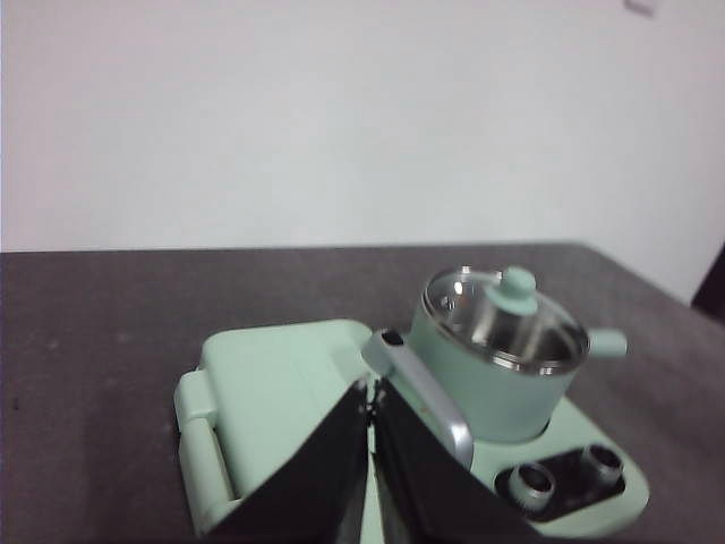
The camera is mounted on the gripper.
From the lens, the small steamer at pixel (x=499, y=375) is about forty-two centimetres away.
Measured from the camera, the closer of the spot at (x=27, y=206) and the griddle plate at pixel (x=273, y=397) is the griddle plate at pixel (x=273, y=397).
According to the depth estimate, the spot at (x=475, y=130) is eighty-eight centimetres from the camera.
